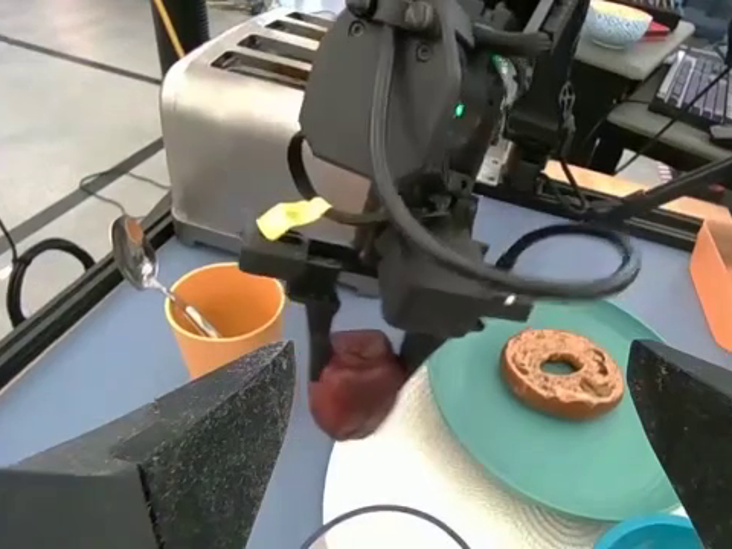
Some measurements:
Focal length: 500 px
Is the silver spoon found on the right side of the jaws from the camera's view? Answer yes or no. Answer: No
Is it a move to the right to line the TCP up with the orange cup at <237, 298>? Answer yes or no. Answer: No
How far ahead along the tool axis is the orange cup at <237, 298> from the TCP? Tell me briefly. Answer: Approximately 26 cm.
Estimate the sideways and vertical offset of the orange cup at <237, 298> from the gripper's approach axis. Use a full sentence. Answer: The gripper should go 16 cm to the left and 9 cm down.
